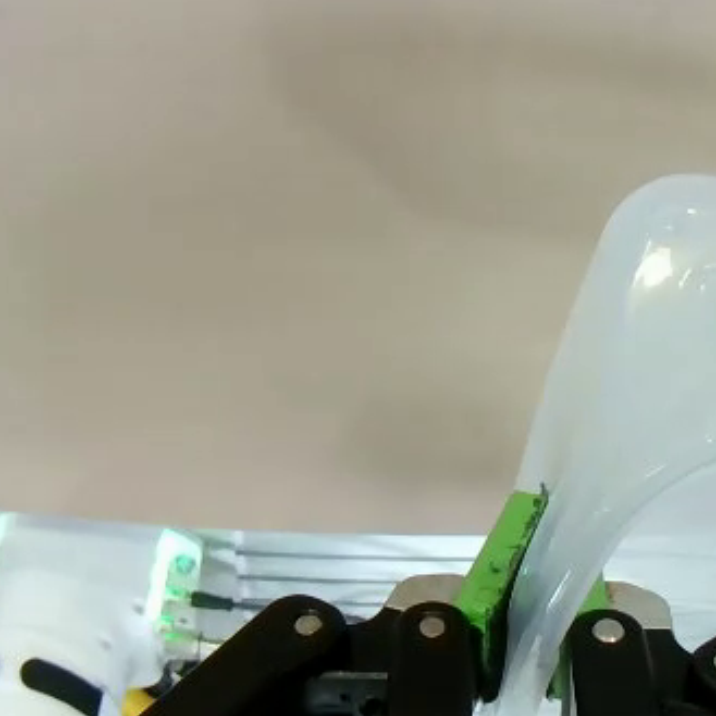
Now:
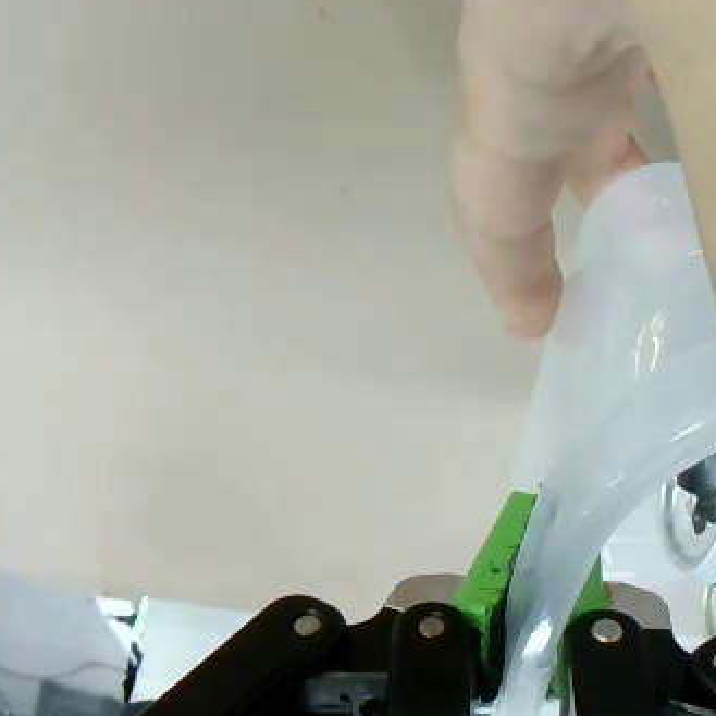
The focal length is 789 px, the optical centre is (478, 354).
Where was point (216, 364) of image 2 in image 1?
[70, 75]
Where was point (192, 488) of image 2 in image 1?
[30, 275]
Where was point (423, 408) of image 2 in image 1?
[331, 137]
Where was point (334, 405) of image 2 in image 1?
[216, 133]
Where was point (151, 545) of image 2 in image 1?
out of view
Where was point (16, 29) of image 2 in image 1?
out of view
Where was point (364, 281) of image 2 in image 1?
out of view
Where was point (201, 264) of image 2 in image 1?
out of view
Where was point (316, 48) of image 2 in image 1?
out of view
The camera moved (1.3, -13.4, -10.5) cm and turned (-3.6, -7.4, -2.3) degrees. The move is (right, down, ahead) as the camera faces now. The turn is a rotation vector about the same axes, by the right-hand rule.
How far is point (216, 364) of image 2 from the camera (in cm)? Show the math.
In image 1: (70, 75)
Lens distortion: too large to triangulate
Depth ≈ 37.7 cm
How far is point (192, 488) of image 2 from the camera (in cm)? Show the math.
In image 1: (30, 275)
Lens distortion: too large to triangulate
Depth ≈ 41.8 cm
